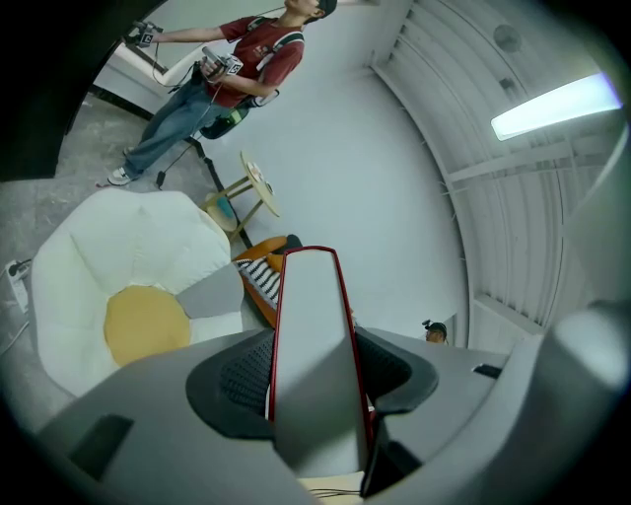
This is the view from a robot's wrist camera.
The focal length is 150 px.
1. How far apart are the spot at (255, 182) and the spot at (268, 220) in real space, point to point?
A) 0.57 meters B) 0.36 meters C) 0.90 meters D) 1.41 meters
C
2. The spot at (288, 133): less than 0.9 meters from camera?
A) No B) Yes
A
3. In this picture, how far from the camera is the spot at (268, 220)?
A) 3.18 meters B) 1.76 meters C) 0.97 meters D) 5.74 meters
B
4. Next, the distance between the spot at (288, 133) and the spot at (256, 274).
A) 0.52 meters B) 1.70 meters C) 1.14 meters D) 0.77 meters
B
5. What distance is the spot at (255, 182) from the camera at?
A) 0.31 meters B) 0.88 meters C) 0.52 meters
B
